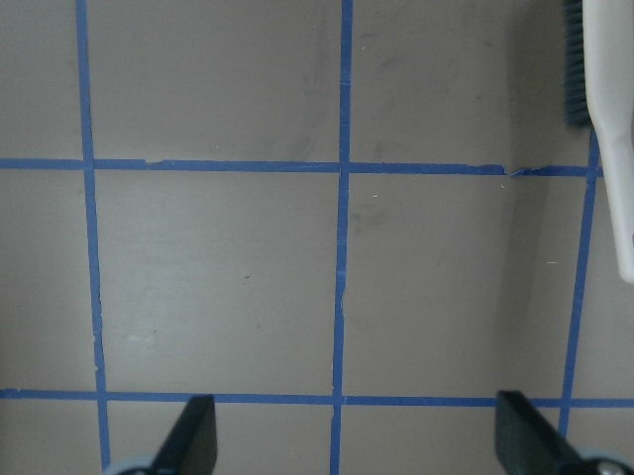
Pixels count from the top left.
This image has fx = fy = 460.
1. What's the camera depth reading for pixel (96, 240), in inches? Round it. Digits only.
18
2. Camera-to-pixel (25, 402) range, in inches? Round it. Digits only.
19
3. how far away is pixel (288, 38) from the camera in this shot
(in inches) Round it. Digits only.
17
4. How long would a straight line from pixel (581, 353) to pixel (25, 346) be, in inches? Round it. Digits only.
23
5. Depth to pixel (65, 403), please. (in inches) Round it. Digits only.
19
